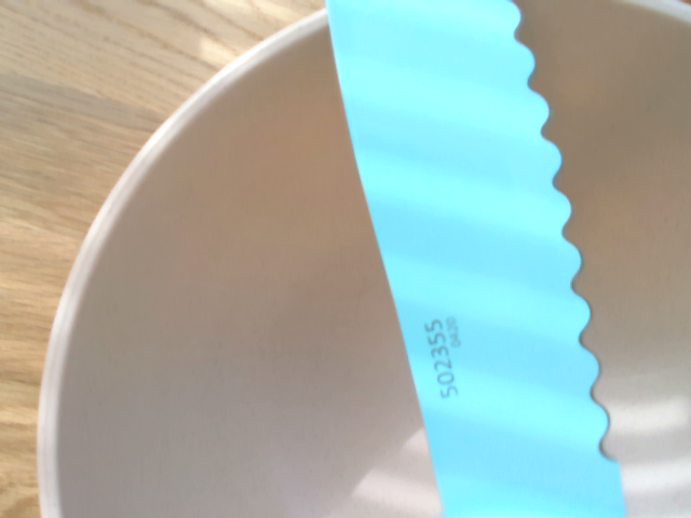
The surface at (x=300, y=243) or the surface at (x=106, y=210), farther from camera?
I'd go with the surface at (x=300, y=243).
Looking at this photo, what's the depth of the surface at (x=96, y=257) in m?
It's 0.130 metres away.
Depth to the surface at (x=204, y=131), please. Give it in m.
That's 0.137 metres.
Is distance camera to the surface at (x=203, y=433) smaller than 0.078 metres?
Nope.
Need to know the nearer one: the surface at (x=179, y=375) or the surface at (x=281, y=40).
the surface at (x=281, y=40)
